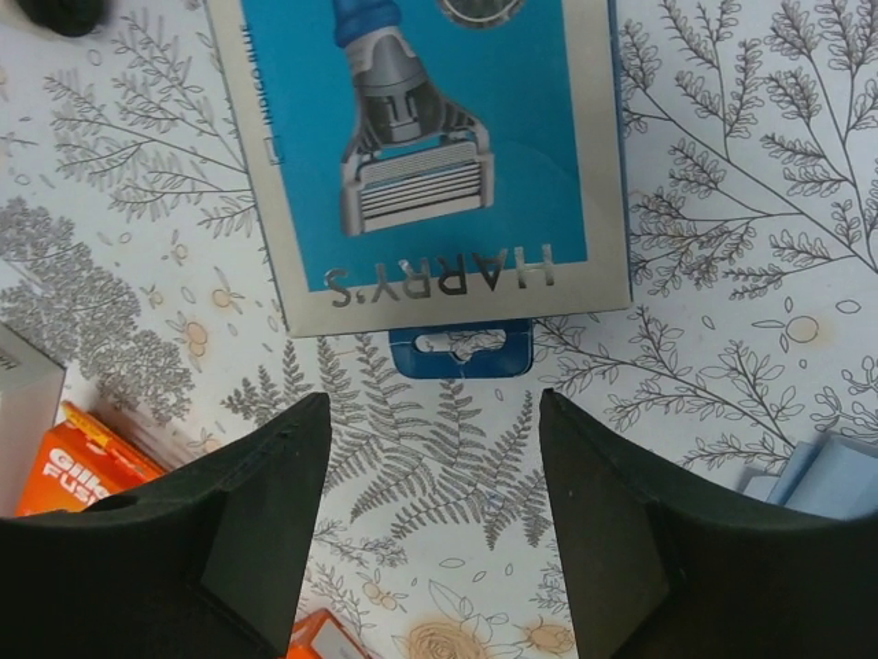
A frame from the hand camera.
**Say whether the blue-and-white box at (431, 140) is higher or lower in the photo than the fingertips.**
Higher

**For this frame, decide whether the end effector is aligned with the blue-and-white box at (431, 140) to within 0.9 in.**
No

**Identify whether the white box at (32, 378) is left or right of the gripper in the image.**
Left

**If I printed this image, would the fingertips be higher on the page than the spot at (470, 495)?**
Yes

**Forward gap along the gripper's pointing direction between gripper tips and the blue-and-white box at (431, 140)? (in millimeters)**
59 mm

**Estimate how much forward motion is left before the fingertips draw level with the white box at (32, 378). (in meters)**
0.071 m

